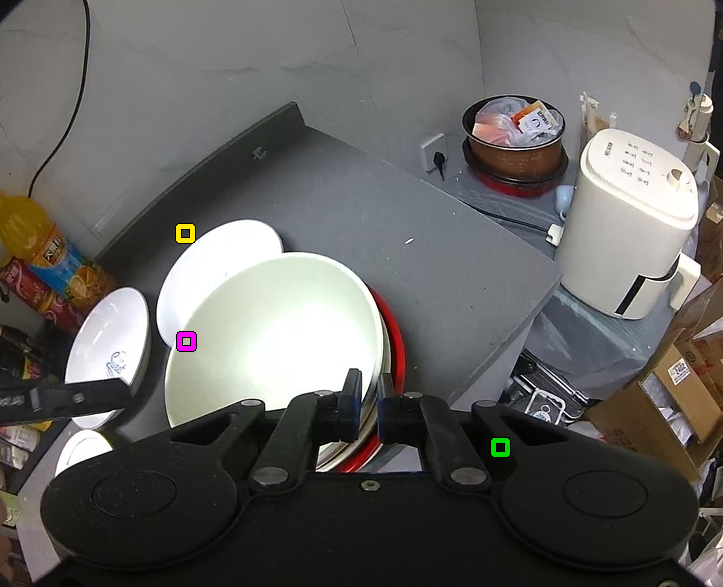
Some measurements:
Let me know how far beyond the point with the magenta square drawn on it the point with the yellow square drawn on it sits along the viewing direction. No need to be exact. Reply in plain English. 25 cm, approximately.
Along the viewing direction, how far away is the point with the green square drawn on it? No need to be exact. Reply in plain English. Looks like 7 cm.
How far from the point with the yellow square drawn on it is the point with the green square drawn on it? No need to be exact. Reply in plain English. Best guess: 51 cm.
